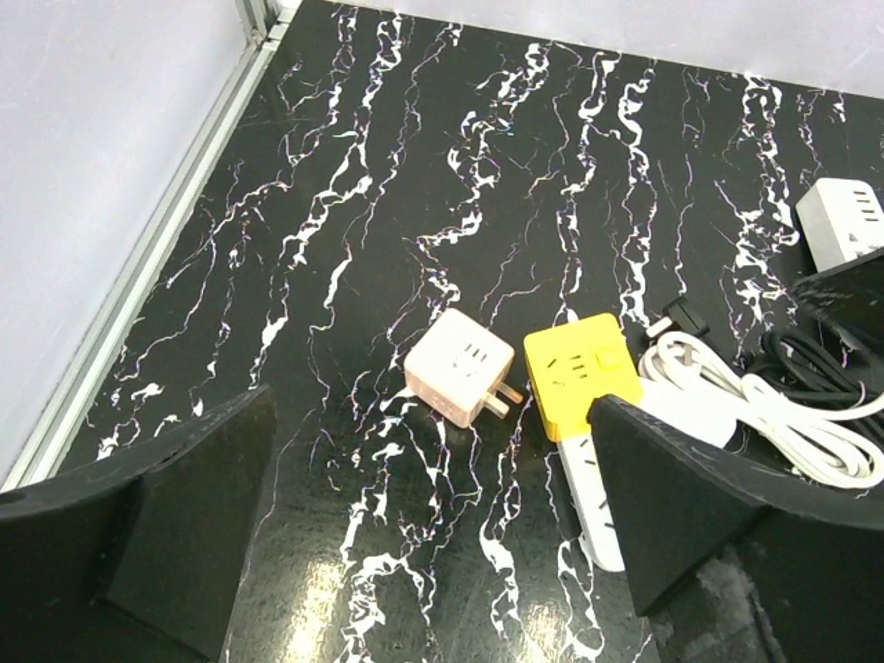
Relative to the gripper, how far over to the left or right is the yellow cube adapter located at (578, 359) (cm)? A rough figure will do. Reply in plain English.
In the left-right direction, the yellow cube adapter located at (578, 359) is displaced from the claw by 8 cm right.

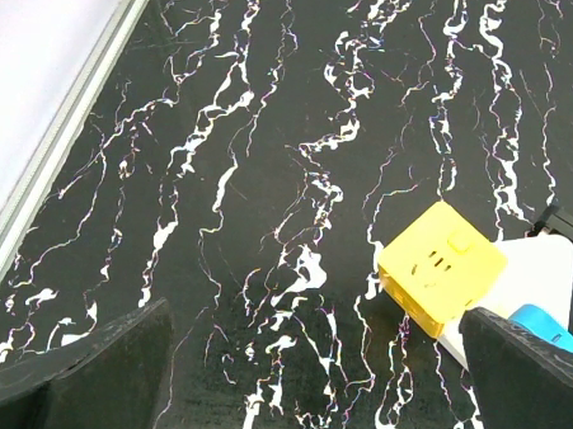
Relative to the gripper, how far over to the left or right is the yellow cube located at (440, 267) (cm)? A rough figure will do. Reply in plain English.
In the left-right direction, the yellow cube located at (440, 267) is displaced from the claw by 7 cm right.

